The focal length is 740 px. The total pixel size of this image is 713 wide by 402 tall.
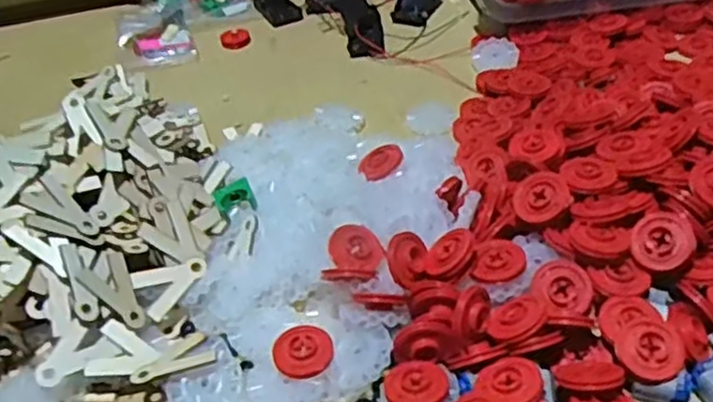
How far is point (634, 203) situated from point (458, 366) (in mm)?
143

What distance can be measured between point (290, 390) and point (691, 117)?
11.30 inches

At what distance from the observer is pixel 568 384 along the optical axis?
0.363m

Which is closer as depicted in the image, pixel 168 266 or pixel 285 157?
pixel 168 266

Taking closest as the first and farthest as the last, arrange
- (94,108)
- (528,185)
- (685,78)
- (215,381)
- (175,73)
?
1. (215,381)
2. (528,185)
3. (94,108)
4. (685,78)
5. (175,73)

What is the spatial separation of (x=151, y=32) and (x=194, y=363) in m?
0.405

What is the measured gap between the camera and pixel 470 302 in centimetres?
38.2

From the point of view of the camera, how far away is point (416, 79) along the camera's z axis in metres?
0.623

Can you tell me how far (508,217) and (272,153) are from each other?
0.181 meters

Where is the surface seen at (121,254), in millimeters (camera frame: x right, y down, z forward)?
(-138, 31, 434)

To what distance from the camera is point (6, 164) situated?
45.6 cm

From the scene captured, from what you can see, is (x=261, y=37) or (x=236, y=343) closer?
(x=236, y=343)

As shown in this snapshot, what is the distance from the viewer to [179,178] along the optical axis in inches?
18.65

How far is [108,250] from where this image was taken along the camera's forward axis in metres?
0.432

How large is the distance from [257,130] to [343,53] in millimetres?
137

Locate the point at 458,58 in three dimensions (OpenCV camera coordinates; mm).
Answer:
(90, -126, 653)

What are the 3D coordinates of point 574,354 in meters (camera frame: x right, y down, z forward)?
(0.116, 0.081, 0.391)

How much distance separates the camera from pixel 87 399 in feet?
1.319

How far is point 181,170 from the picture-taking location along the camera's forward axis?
485 millimetres

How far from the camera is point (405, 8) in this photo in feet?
2.310

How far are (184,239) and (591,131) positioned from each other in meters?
0.273

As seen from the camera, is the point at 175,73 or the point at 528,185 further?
the point at 175,73

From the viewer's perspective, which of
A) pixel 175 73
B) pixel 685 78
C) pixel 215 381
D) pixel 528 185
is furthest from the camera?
pixel 175 73
